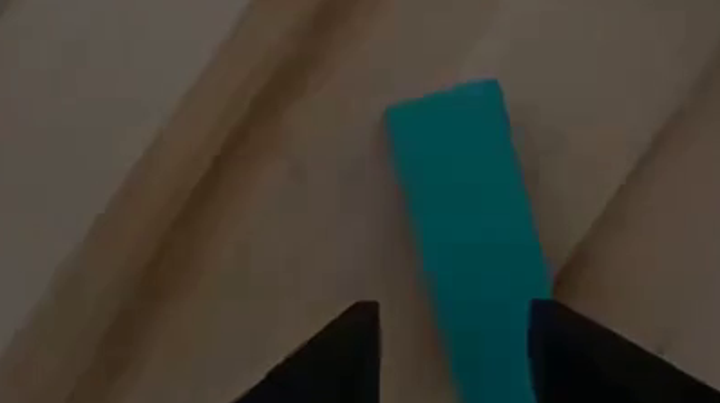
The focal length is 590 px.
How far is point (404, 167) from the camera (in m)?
0.125
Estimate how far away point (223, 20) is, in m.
0.133
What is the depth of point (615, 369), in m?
0.076
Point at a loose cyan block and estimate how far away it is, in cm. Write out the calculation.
Location: (471, 257)
Edges: (426, 287), (544, 256)
Size in the image = √((544 − 426)² + (287 − 256)²) = 122 px
Real size ≈ 2.6 cm
Distance from the camera = focal length × real size / size in the image = 590 × 2.6 / 122 = 12.6 cm
